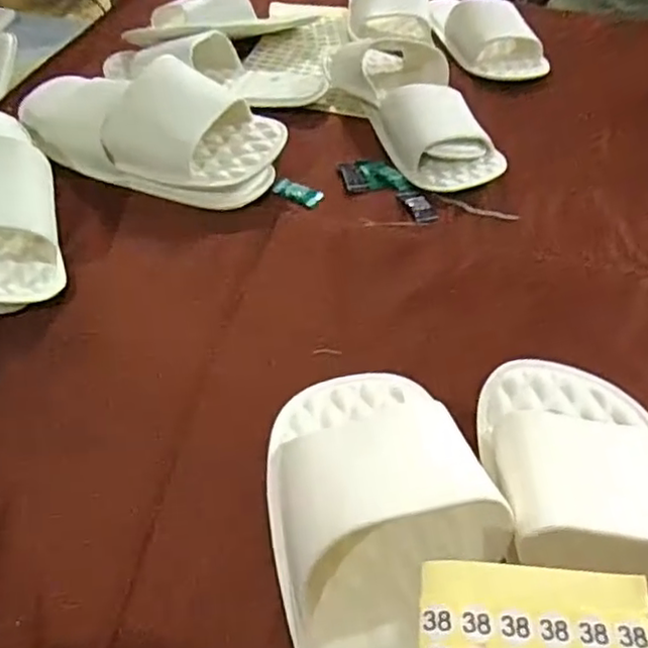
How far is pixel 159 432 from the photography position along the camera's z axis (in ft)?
1.349

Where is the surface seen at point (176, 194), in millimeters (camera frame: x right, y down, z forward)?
(-125, -109, 554)

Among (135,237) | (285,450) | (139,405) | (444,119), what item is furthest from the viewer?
(444,119)

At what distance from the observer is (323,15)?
0.854 meters

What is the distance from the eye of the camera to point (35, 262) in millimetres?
468

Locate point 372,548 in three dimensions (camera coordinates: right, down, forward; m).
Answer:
(0.025, 0.116, 0.340)

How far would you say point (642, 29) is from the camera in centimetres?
84.4

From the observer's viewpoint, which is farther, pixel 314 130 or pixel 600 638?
pixel 314 130

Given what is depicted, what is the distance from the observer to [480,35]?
0.769m

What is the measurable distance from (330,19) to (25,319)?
60.0 centimetres

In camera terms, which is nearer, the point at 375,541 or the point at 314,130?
the point at 375,541

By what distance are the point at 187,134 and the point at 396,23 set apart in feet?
1.355

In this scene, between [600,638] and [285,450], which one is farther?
[285,450]

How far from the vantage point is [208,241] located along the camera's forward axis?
52.4 centimetres

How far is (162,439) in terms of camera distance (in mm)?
408

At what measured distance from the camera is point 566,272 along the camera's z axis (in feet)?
1.726

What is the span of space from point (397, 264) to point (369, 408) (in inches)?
6.30

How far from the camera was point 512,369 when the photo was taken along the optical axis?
15.98 inches

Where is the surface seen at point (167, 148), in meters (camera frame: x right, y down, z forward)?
(-0.129, -0.144, 0.541)

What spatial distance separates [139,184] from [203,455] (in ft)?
0.891

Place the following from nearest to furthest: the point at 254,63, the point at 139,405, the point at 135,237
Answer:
the point at 139,405 < the point at 135,237 < the point at 254,63

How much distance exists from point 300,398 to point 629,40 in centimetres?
69.2

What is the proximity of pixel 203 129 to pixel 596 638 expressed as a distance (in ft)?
1.513
